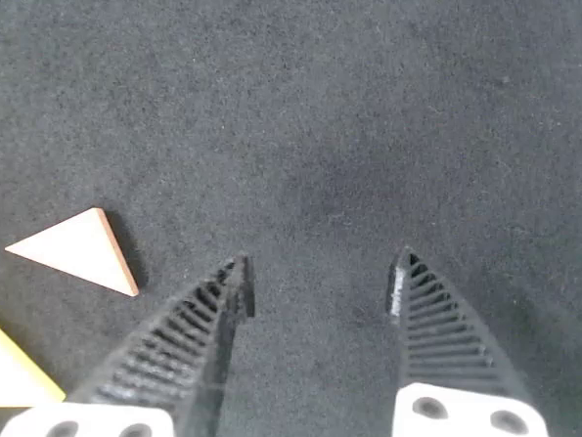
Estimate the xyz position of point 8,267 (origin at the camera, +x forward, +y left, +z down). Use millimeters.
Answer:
(168, 107, 18)

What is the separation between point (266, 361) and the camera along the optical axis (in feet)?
0.551

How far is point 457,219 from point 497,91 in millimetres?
50

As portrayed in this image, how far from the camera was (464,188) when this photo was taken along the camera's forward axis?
0.547 feet

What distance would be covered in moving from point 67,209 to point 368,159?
115 millimetres

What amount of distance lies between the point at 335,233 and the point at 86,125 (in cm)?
10.2

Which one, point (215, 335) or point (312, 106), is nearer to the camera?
point (215, 335)

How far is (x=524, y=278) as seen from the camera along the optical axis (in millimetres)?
167

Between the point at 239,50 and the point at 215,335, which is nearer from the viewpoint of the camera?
the point at 215,335

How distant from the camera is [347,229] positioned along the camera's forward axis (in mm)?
167

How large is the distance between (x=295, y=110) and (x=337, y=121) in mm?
16

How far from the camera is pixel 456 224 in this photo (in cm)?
16.7

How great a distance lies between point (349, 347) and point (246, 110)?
0.097 meters

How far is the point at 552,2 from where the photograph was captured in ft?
0.545

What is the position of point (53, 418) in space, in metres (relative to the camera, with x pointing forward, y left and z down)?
(0.075, 0.040, 0.033)

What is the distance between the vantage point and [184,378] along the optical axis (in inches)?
3.39

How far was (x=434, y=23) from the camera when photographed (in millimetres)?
167

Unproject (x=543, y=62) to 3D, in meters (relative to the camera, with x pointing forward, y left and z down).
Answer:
(0.166, -0.095, -0.059)

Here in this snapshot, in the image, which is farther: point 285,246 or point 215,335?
point 285,246

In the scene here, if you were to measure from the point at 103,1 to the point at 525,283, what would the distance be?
0.628 ft

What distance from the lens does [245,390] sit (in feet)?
0.551
